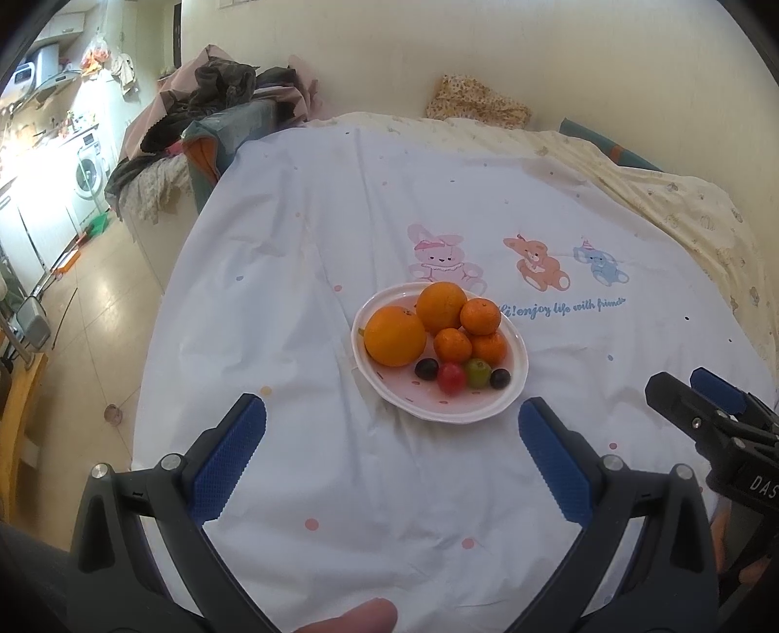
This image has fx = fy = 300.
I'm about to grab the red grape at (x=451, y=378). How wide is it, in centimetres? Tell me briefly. The red grape at (x=451, y=378) is roughly 3.1 cm across.
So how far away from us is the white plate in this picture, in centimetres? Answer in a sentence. Measured from the camera, the white plate is 27.8 cm away.
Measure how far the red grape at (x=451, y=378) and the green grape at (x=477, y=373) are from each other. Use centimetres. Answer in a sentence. A straight line from the red grape at (x=451, y=378) to the green grape at (x=477, y=373) would be 3.0 cm long.
